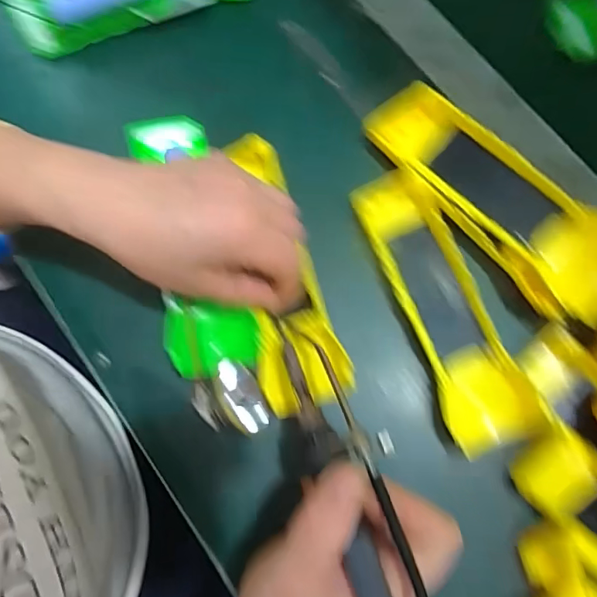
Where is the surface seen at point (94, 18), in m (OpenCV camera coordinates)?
(-0.144, -0.198, 0.342)

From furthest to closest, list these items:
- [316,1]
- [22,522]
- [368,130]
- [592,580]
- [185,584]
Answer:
1. [185,584]
2. [316,1]
3. [368,130]
4. [592,580]
5. [22,522]

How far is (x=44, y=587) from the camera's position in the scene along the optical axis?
18.7 centimetres

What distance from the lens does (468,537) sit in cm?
28.4

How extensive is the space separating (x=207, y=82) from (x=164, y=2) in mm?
59

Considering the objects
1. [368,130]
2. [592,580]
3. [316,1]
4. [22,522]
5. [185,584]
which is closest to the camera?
[22,522]

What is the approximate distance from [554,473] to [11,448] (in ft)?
0.87

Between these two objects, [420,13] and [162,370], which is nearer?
[162,370]

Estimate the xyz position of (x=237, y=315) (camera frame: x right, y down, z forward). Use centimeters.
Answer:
(-3.8, 1.1, 29.9)

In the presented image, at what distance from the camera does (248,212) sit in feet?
0.77

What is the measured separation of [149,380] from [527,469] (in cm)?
22.3

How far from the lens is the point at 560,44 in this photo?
351 mm

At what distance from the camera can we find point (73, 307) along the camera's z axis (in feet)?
1.01

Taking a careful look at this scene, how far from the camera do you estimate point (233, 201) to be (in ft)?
0.77

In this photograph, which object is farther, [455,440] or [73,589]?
[455,440]

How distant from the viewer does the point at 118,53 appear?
35.8 centimetres

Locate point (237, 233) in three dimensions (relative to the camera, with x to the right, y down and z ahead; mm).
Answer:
(-30, -31, 234)

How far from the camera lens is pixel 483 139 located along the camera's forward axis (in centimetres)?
29.9

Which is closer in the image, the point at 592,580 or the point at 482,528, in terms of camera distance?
the point at 592,580

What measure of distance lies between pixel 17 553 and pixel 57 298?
16.5 cm

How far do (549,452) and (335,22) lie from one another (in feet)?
1.06

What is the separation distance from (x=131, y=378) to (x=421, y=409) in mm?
181

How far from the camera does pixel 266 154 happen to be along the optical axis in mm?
308
